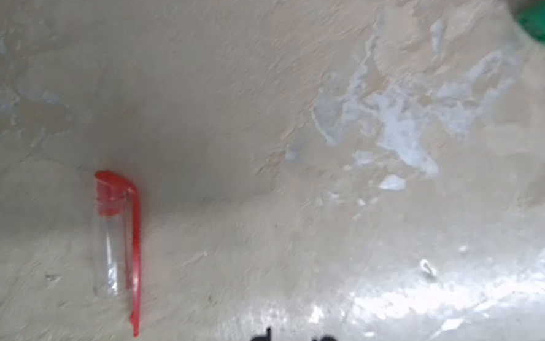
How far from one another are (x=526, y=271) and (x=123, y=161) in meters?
0.140

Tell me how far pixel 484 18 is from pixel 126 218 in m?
0.126

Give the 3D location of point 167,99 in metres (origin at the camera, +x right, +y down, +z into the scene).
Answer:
(-0.032, -0.021, 0.129)

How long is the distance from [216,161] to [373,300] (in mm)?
69

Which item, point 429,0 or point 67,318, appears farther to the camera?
point 67,318

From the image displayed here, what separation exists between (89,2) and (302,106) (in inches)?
2.74

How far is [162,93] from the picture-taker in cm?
12.8

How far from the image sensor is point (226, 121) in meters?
0.130

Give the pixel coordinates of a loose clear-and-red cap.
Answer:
(118, 238)

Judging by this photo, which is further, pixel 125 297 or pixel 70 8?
pixel 125 297

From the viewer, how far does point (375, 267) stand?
142 mm

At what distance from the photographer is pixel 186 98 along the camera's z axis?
0.421ft

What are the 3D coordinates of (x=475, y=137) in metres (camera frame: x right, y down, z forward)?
(0.066, -0.010, 0.130)

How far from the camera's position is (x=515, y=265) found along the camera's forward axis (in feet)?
0.463

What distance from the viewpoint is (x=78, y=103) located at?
0.129 m

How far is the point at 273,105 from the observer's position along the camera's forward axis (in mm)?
129

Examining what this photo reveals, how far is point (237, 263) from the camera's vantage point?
141 mm
